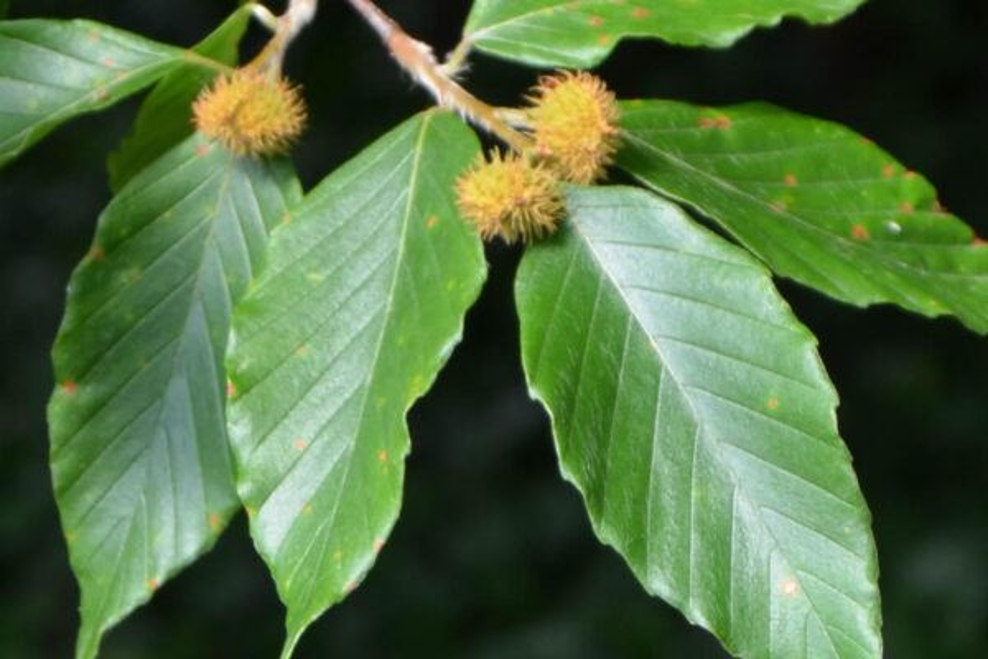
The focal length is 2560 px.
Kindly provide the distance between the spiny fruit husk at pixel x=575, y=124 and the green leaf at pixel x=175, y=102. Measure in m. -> ~0.088 m
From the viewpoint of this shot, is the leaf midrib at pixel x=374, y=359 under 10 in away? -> nope
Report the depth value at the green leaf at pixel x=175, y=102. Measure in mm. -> ~469 mm
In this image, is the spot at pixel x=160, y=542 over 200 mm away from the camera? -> yep
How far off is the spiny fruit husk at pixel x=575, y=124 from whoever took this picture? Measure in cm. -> ~41.8 cm
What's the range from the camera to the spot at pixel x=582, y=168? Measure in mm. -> ~424 mm
